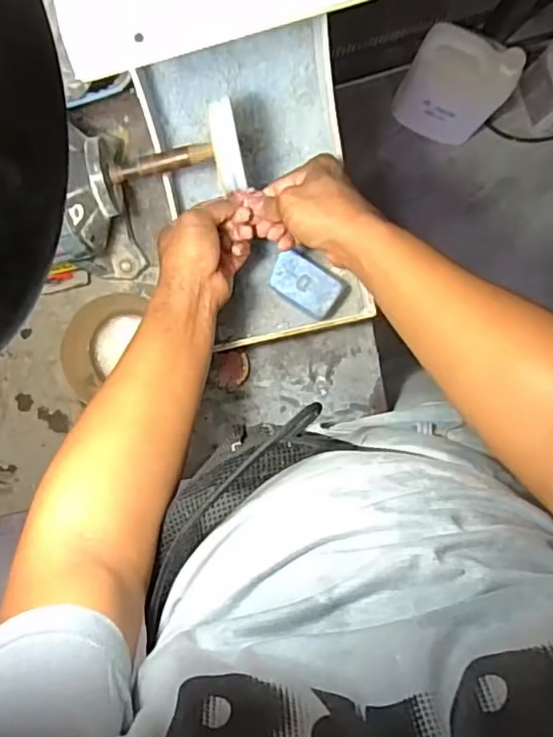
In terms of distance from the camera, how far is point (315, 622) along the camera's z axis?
0.311 m

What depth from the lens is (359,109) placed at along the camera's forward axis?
4.544 feet

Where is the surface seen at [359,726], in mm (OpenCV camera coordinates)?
(32, 146, 240)

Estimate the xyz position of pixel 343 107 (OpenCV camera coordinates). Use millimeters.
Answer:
(136, -575, 1383)

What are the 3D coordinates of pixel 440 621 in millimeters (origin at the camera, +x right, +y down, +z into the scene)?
(73, 117, 278)

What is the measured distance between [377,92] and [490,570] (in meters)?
1.268

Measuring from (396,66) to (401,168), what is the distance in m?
0.267

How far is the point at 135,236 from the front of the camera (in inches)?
26.77

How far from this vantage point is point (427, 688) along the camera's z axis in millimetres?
255

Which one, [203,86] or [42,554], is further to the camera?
[203,86]

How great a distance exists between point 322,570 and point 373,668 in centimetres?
6.7

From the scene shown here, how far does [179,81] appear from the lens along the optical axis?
636mm

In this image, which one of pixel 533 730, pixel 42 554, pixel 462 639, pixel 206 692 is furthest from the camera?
pixel 42 554

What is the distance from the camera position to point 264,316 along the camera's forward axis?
0.686 metres

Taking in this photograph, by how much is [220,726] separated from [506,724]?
0.346 feet

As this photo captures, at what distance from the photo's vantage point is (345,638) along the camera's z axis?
286 mm

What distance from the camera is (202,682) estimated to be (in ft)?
0.829

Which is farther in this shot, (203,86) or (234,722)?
(203,86)

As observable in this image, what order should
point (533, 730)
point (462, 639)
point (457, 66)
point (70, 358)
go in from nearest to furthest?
point (533, 730) → point (462, 639) → point (70, 358) → point (457, 66)

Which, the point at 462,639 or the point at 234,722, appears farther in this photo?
the point at 462,639

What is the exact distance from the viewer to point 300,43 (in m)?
0.633

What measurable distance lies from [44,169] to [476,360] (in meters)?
0.343

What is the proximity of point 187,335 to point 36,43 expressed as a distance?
374 millimetres
